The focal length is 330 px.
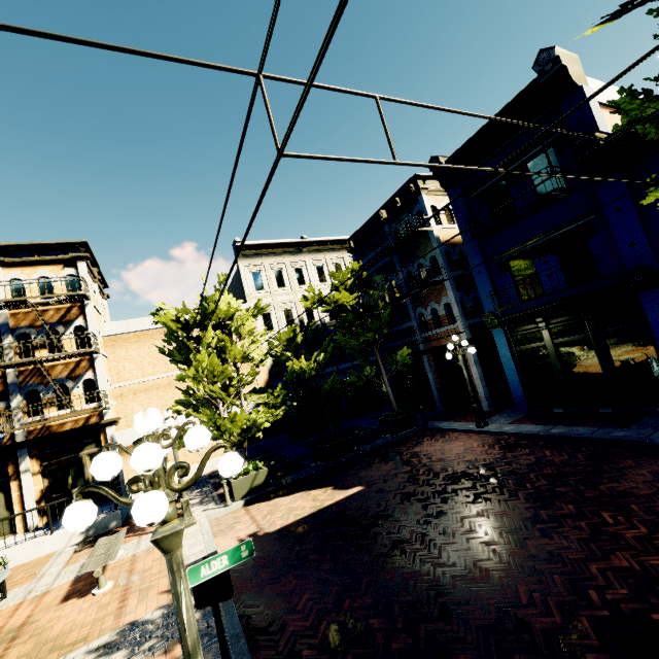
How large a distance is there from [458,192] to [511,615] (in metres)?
14.3

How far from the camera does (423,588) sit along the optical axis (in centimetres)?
532

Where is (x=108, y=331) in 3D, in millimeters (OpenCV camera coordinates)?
(-11710, 82, 17469)

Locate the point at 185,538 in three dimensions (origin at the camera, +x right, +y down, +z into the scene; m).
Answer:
(-4.16, 6.03, 9.53)

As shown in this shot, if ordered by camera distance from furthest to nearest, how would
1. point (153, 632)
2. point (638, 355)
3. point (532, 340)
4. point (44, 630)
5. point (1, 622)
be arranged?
point (532, 340) → point (638, 355) → point (1, 622) → point (44, 630) → point (153, 632)

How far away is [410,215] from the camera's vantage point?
17.6 metres

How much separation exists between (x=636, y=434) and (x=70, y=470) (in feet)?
66.2

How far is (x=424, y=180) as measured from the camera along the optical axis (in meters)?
16.8

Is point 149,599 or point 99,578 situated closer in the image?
point 149,599

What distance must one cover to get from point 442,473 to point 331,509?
3418 millimetres

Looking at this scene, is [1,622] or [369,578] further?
[1,622]

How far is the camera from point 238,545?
10.6 ft

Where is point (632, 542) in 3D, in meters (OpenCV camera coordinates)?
(4.73, 3.31, 5.14)

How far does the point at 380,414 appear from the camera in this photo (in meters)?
21.6

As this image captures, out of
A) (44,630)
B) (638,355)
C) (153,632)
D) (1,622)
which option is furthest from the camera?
(638,355)

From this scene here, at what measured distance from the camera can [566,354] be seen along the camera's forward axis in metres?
11.9

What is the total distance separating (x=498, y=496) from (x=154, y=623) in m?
7.37

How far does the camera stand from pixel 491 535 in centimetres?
620

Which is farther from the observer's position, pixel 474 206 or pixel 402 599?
pixel 474 206

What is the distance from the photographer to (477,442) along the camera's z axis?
458 inches

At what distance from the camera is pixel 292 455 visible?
53.6 feet

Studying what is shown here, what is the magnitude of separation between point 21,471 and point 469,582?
1663cm

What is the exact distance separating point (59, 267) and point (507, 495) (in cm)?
1954
